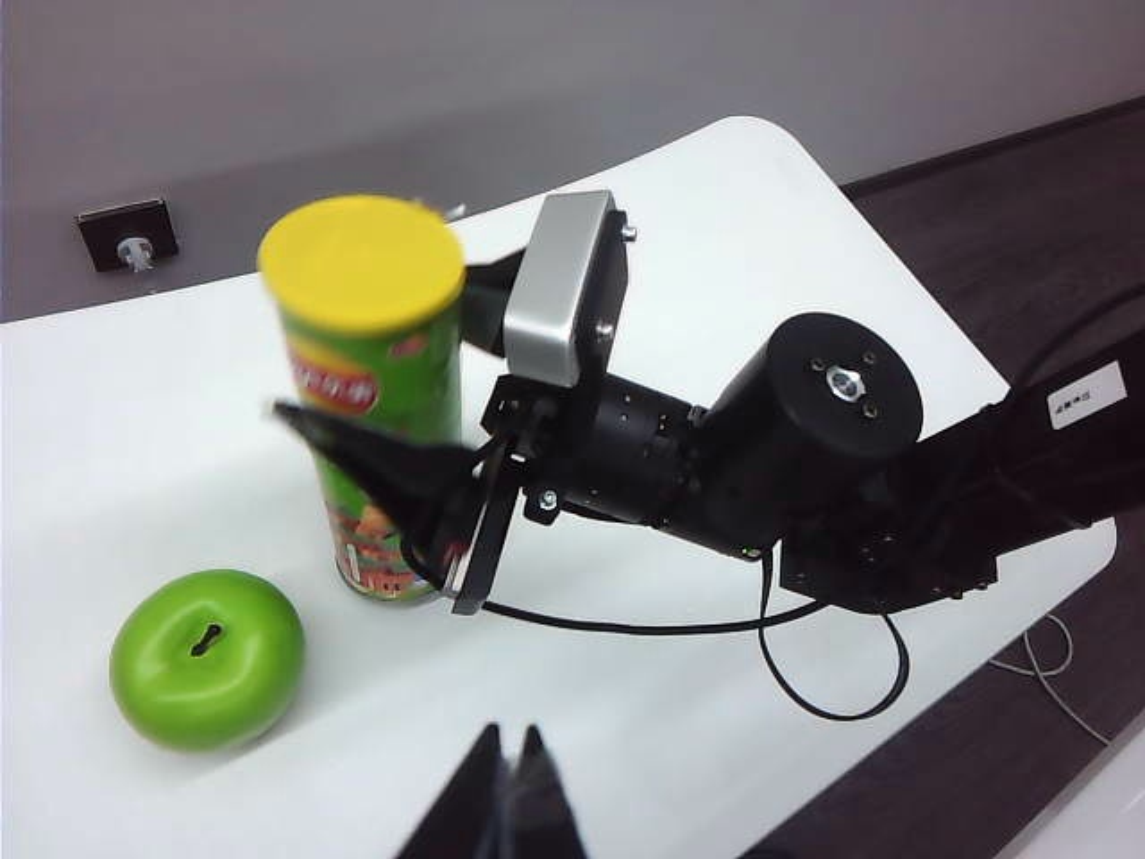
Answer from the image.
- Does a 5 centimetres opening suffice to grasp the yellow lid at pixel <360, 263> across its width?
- no
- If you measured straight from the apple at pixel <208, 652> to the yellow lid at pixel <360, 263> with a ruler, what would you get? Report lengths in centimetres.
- They're about 18.9 centimetres apart.
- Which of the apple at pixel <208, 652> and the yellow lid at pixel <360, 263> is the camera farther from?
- The apple is further away.
